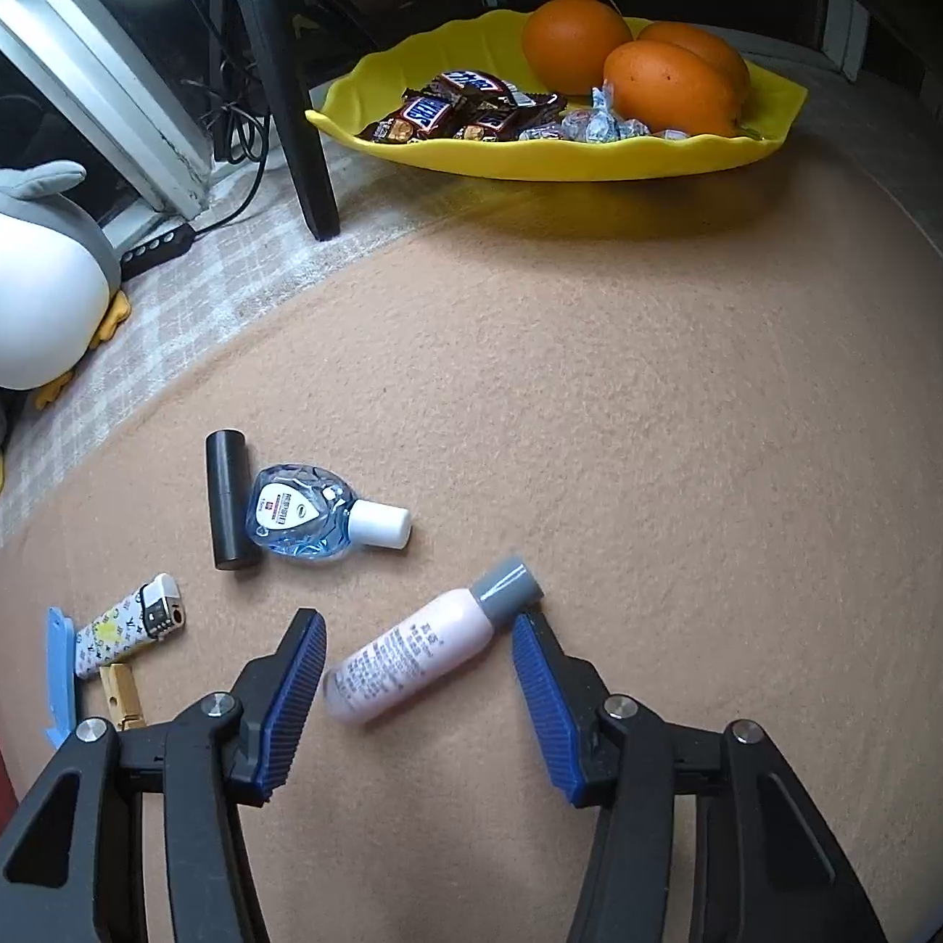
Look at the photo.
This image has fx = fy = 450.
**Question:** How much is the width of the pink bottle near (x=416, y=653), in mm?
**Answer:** 20 mm

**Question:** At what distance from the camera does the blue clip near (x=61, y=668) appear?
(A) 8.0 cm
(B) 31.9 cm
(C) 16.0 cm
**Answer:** C

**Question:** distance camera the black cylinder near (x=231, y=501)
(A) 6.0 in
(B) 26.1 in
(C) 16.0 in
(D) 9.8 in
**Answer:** A

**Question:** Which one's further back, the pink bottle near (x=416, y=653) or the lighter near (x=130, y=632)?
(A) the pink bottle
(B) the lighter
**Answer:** B

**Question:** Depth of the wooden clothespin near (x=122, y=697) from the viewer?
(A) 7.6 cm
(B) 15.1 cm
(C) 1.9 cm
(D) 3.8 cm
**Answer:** B

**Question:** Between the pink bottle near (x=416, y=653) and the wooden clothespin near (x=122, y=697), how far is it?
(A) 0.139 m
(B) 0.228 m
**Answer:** A

